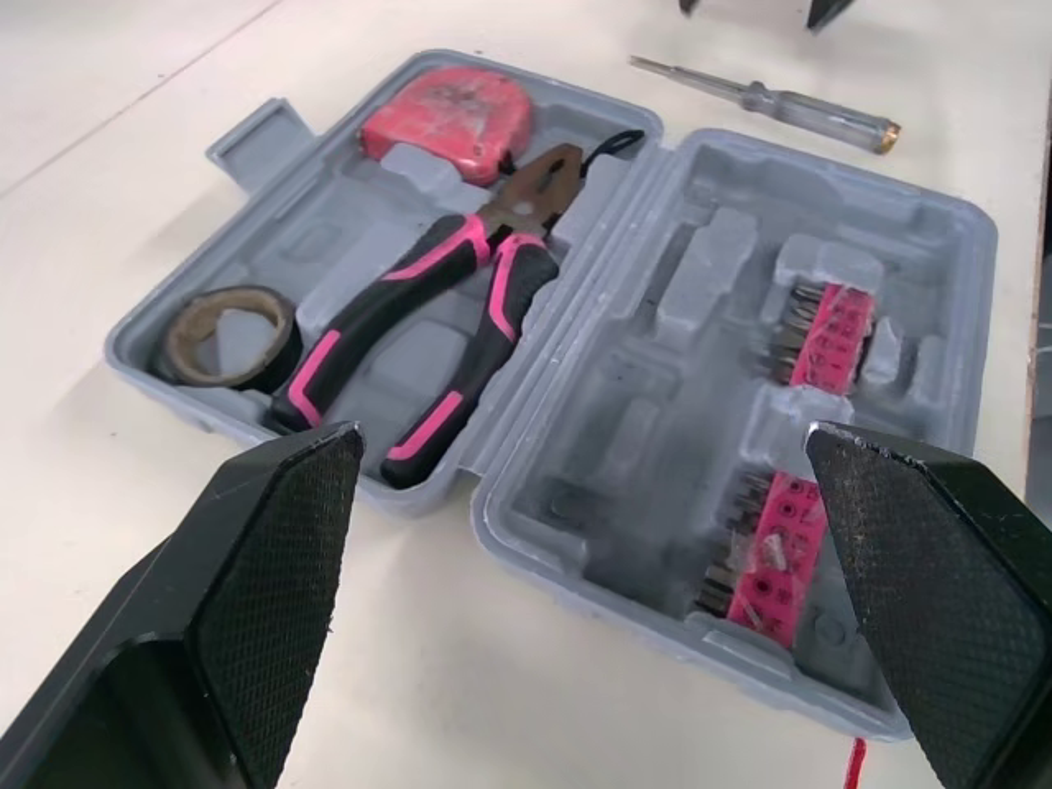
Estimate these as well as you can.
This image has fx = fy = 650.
Q: Is the left half of the image free of the tape roll?
A: no
Q: To find the tape roll in a copy of this photo rotated 180 degrees, should you look on the right or left?
A: right
